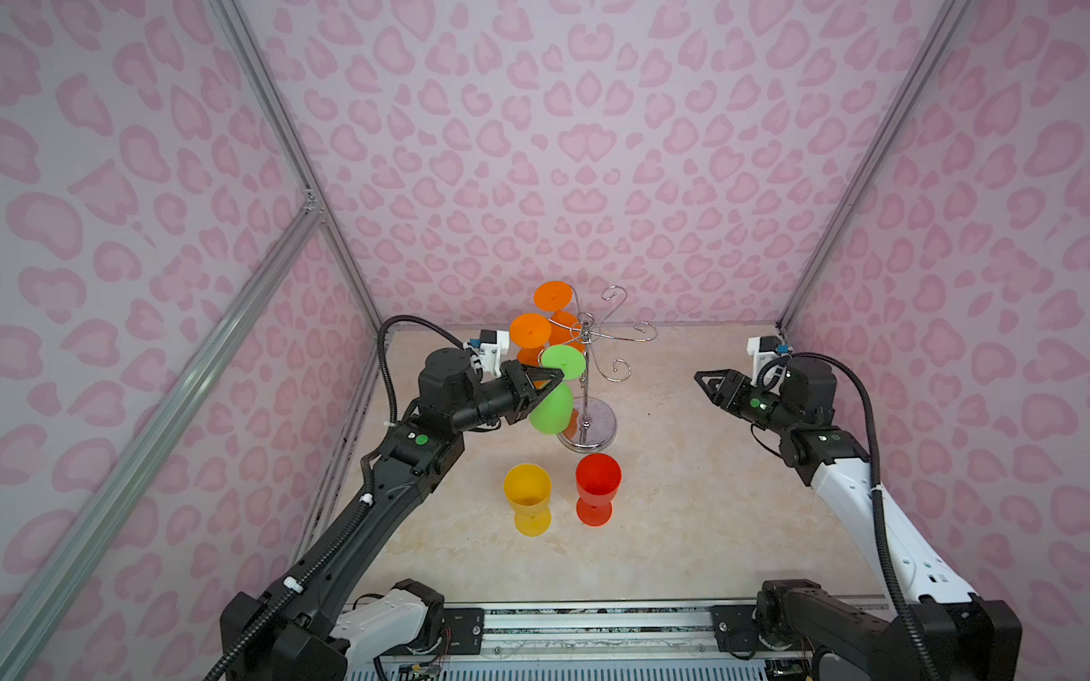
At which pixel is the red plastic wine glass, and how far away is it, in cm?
(598, 477), 76.4 cm
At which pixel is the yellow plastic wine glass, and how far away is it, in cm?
(526, 486), 80.4 cm
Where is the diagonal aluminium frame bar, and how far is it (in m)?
(227, 338), 0.672 m
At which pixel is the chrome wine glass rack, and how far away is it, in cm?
(592, 426), 104.2 cm
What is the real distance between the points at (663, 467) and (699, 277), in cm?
52.2
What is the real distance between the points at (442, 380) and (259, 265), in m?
0.54
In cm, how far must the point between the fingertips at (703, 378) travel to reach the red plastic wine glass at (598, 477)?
26.9
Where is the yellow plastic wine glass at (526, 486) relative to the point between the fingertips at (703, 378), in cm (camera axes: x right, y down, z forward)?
-33.2, 20.5, 1.1
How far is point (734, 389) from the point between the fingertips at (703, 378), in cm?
10.7
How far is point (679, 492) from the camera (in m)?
0.92
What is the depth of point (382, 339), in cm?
60.6
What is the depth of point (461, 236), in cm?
104.2
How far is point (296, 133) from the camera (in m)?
0.85
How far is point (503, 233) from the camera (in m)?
1.04
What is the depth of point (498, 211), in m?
0.99
